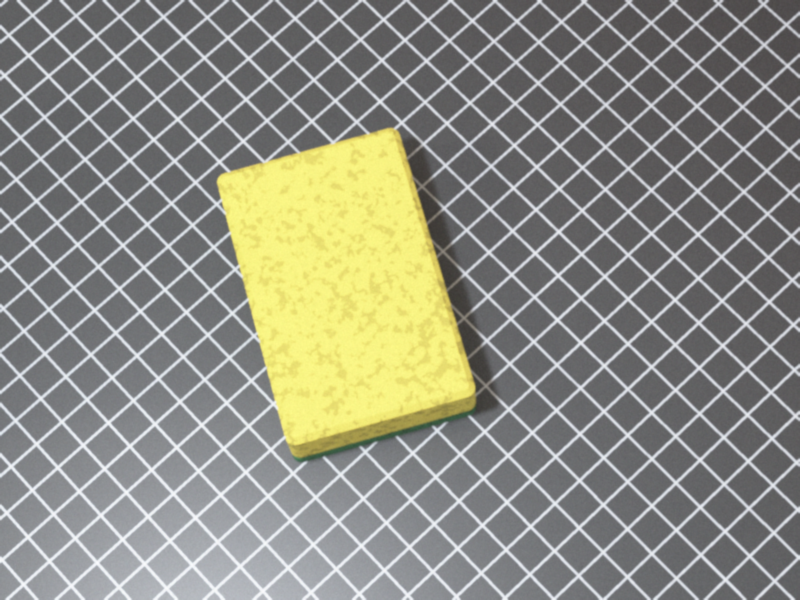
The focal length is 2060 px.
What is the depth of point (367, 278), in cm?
66.8
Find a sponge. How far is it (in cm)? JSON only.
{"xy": [347, 295], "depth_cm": 66.6}
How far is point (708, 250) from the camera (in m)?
0.694
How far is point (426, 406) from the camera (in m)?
0.655
